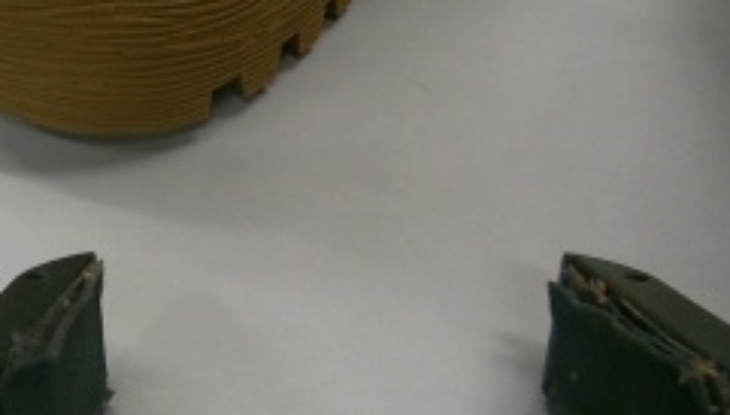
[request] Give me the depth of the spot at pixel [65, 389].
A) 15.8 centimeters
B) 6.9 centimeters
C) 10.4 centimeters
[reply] B
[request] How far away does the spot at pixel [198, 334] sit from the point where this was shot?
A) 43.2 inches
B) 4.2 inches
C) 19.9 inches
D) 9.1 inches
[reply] B
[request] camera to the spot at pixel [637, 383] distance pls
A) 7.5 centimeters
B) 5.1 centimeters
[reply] A
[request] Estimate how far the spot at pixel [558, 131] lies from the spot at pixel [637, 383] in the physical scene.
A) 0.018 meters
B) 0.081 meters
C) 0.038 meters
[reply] B
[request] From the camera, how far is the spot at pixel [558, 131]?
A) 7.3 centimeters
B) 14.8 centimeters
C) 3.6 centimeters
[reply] B
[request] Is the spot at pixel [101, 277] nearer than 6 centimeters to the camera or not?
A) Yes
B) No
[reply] B
